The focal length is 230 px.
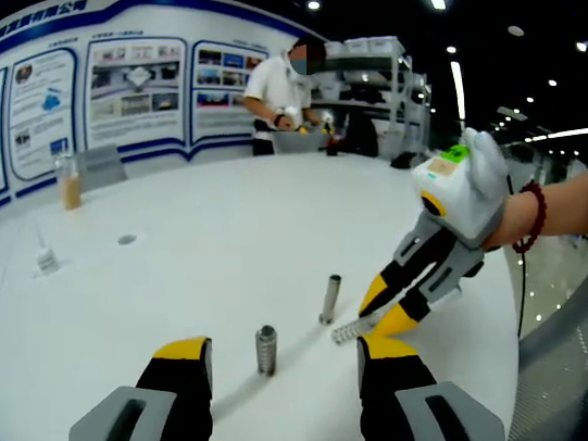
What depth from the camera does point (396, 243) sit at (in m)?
0.397

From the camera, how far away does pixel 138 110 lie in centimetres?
146.9

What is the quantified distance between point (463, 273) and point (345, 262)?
0.651ft

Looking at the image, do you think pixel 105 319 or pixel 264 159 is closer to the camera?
pixel 105 319

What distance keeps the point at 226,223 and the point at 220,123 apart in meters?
2.077

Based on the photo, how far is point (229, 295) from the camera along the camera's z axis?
0.827ft

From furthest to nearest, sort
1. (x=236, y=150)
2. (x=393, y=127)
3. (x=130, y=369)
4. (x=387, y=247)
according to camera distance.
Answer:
1. (x=236, y=150)
2. (x=393, y=127)
3. (x=387, y=247)
4. (x=130, y=369)

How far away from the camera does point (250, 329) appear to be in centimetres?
20.9

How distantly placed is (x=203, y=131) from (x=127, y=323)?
7.274ft

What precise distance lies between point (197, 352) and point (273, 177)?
740 mm

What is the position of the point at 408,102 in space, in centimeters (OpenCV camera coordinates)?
(152.8, -157.0, 250.4)

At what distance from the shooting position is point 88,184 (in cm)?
104.3

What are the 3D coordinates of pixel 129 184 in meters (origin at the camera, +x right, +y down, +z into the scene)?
(-0.610, -0.145, 0.698)

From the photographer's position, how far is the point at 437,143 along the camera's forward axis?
4.509m

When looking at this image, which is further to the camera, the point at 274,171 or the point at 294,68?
the point at 294,68

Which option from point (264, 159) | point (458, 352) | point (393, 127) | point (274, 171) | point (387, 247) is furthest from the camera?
point (393, 127)

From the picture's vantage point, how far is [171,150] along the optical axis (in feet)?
6.063

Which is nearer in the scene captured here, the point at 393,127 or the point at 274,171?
the point at 274,171

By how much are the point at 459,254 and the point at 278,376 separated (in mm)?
183

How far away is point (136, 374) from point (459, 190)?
299 mm

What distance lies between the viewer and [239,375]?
0.159 meters

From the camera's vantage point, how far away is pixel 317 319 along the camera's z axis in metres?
0.228

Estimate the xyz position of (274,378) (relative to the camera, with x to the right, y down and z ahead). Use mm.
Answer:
(-15, 132, 160)
